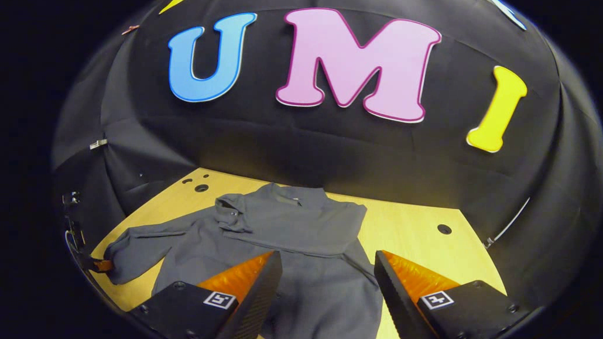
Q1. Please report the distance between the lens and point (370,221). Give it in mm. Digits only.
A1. 503

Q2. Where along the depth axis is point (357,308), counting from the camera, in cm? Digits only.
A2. 24.2

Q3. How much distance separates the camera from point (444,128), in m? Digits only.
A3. 0.370

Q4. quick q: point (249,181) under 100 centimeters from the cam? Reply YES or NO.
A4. YES

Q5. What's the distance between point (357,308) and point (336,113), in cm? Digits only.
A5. 48.2

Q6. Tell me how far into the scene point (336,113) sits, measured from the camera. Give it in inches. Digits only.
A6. 17.0

